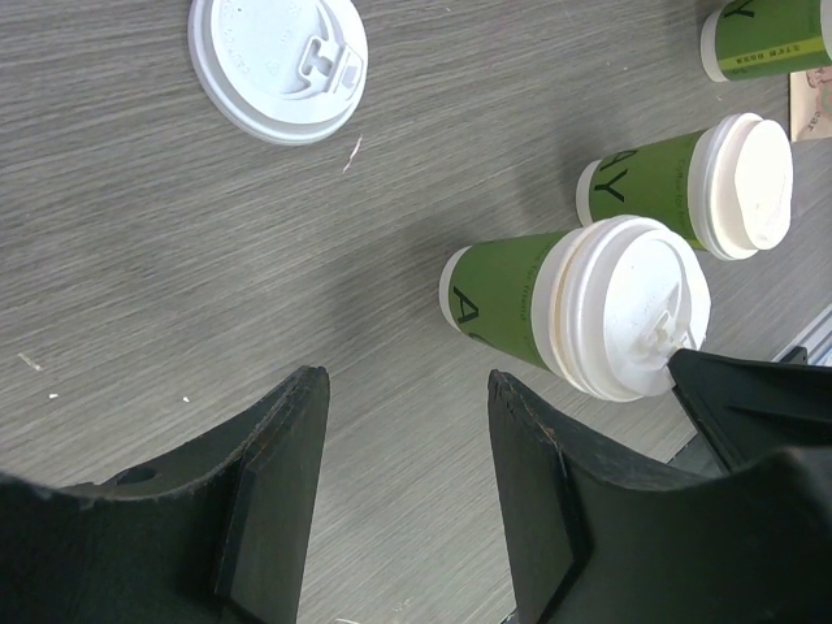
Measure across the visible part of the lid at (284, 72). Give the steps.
Physical span ≈ 8.1 cm
Endpoints: (198, 72), (365, 72)
Span in pixels = 365 − 198 = 167 px
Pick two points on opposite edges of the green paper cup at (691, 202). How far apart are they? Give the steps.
Physical span ≈ 7.5 cm
Endpoints: (671, 139), (706, 249)
Span in pixels = √((706 − 671)² + (249 − 139)²) = 115 px
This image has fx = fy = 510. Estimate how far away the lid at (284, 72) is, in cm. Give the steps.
Distance = focal length × physical span ÷ span in pixels = 510 × 8.1 ÷ 167 = 24.7 cm
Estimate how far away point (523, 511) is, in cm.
10.3
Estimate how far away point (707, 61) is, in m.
0.45
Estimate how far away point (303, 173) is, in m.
0.28
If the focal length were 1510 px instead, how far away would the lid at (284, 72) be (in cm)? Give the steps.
Distance = focal length × physical span ÷ span in pixels = 1510 × 8.1 ÷ 167 = 73.2 cm
